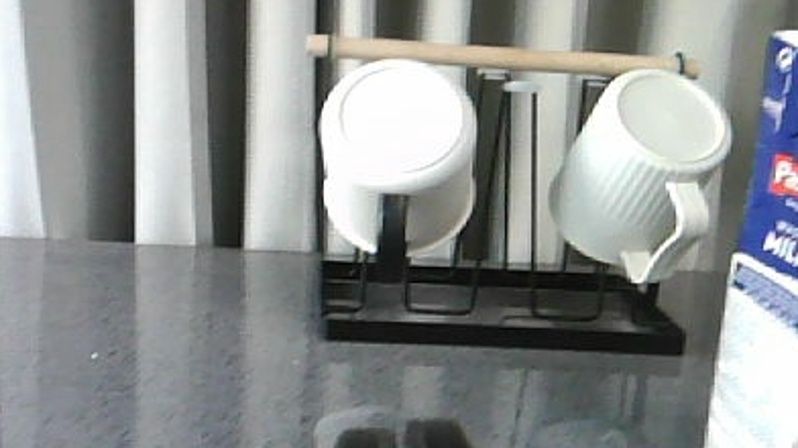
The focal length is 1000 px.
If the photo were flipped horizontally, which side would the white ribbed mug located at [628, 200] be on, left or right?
Left

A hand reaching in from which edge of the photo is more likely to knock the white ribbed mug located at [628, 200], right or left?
Right

